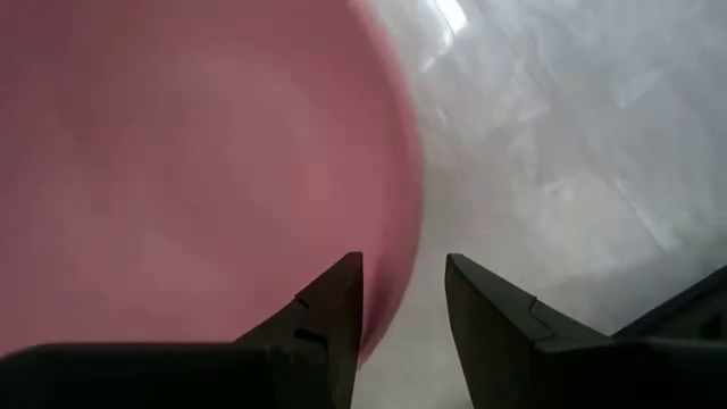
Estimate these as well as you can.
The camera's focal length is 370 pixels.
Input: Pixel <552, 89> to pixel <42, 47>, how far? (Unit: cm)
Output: The distance is about 20.7 cm.
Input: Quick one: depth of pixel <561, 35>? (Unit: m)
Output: It's about 0.145 m away.
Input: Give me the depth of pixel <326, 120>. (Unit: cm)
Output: 14.9 cm.
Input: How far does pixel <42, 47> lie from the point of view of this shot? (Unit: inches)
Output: Roughly 5.7 in from the viewpoint.
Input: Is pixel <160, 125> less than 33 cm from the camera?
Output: yes
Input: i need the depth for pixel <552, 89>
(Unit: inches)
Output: Estimated at 5.9 in.
